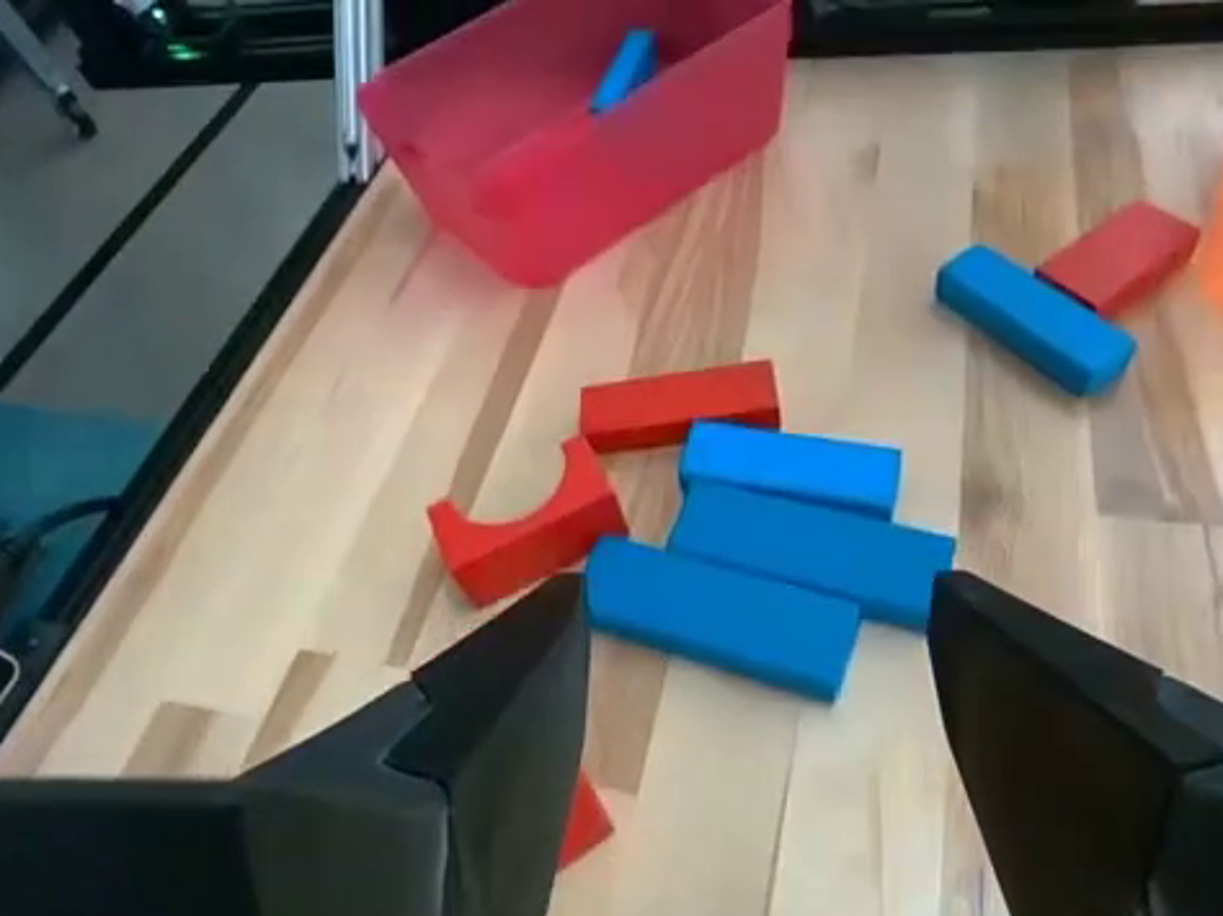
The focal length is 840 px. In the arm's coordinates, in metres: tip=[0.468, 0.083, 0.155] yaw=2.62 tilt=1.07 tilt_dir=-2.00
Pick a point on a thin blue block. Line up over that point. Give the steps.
Thin blue block: at (865, 558)
Going straight down, the gripper lands at: (814, 896)
Gap right in the picture: about 0.026 m
Gap up in the picture: about 0.093 m
Picture right, in the arm's axes = (cos(yaw), sin(yaw)) = (cos(2.62), sin(2.62)) = (-0.867, 0.498)
Picture up, in the arm's axes = (-sin(yaw), cos(yaw)) = (-0.498, -0.867)
Move = gap right * picture right + gap up * picture up = 0.026 * (-0.867, 0.498) + 0.093 * (-0.498, -0.867) = (-0.069, -0.068) m
Goal = tip + move = (0.468, 0.083) + (-0.069, -0.068) = (0.399, 0.015) m
Distance to move = sqrt((-0.069)^2 + (-0.068)^2) = 0.097 m
Lined up before moving (within 0.02 m)? 0.097 >= 0.02, so no
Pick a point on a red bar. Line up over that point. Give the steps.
Red bar: at (643, 411)
Going straight down, the gripper lands at: (814, 896)
Gap right in the picture: about -0.047 m
Gap up in the picture: about 0.163 m
Picture right, in the arm's axes = (cos(yaw), sin(yaw)) = (cos(2.62), sin(2.62)) = (-0.867, 0.498)
Picture up, in the arm's axes = (-sin(yaw), cos(yaw)) = (-0.498, -0.867)
Move = gap right * picture right + gap up * picture up = -0.047 * (-0.867, 0.498) + 0.163 * (-0.498, -0.867) = (-0.040, -0.165) m
Goal = tip + move = (0.468, 0.083) + (-0.040, -0.165) = (0.428, -0.082) m
Distance to move = sqrt((-0.040)^2 + (-0.165)^2) = 0.170 m
Lined up before moving (within 0.02 m)? 0.170 >= 0.02, so no
